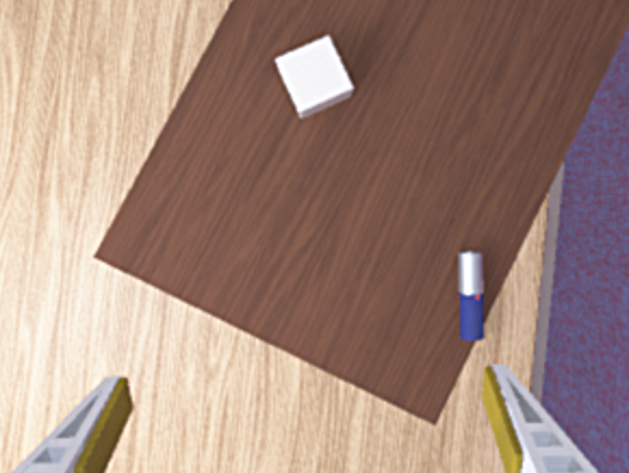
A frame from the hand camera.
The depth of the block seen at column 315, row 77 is 15.1 inches.
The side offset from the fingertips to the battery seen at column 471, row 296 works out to 4.2 inches right.
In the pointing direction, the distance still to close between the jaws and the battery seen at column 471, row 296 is 9.1 inches.
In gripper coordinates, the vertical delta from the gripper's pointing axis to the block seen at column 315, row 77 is 0.7 inches up.
